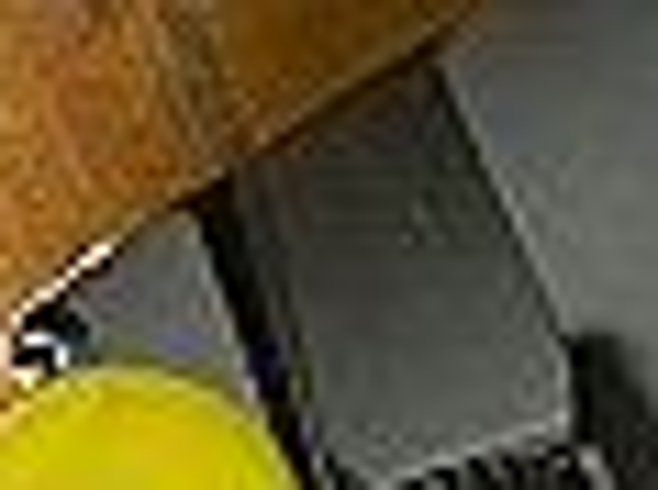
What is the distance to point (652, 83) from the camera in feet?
1.69

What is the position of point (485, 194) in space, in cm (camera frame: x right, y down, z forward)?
(8.6, -2.7, 59.4)

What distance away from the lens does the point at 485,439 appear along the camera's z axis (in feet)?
1.92

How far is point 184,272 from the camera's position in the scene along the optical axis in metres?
0.67

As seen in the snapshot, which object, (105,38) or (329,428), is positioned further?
(105,38)

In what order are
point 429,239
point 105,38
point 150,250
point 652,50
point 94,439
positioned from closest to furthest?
point 94,439, point 652,50, point 429,239, point 150,250, point 105,38

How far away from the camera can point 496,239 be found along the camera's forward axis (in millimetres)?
588

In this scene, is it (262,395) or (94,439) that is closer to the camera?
(94,439)

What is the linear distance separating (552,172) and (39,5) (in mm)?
695

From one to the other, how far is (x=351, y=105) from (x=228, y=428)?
51.0 centimetres

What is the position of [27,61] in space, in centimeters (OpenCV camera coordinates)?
(-32.4, -20.0, 107.1)

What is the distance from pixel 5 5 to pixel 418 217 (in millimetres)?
655

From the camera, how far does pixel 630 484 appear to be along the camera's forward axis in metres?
0.49

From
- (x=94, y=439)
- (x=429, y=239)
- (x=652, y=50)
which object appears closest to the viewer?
(x=94, y=439)

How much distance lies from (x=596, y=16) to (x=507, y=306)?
0.16 m

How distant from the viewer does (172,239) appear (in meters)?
0.67

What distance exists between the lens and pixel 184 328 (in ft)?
2.20

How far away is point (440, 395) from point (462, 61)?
0.19m

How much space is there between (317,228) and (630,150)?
8.25 inches

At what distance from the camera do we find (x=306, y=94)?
0.91 m

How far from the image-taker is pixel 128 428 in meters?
0.15

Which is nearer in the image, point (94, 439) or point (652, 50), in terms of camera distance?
point (94, 439)

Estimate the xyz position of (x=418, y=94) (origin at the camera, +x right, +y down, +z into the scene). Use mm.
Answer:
(51, -89, 626)
